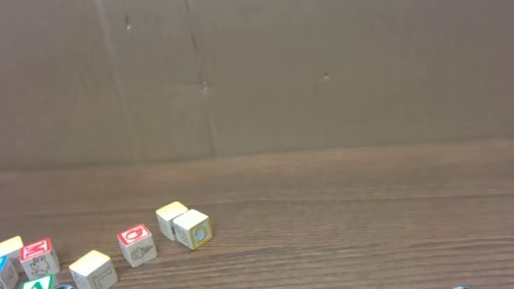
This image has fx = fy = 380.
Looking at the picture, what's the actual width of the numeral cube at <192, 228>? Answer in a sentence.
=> The physical width of the numeral cube at <192, 228> comes out to 3.9 centimetres.
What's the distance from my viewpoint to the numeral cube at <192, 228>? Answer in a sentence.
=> From the viewpoint of this photo, the numeral cube at <192, 228> is 41.2 centimetres away.
